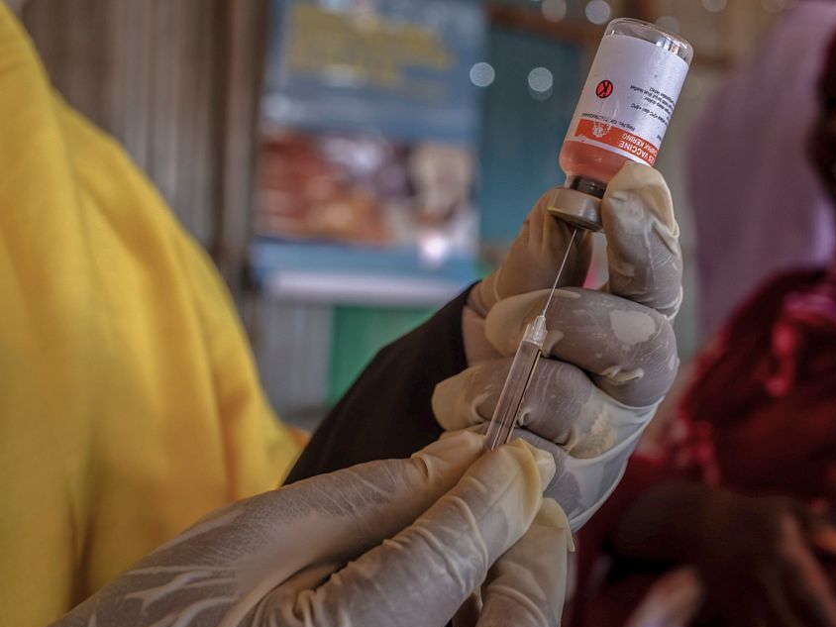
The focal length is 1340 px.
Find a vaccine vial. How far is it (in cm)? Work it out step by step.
Pixel: (618, 115)
Edge pixels: (569, 222), (660, 30)
Span in the image = √((660 − 569)² + (222 − 30)²) = 212 px
Actual span ≈ 4.6 cm
Depth = focal length × actual span / span in the image = 1340 × 4.6 / 212 = 29.1 cm
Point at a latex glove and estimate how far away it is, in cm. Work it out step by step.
Pixel: (581, 338)
Edge pixels: (549, 492), (635, 165)
Span in the image = √((635 − 549)² + (492 − 165)²) = 338 px
Actual span ≈ 7.4 cm
Depth = focal length × actual span / span in the image = 1340 × 7.4 / 338 = 29.3 cm
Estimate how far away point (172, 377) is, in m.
0.363
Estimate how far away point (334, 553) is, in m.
0.268
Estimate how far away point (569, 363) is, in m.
0.297
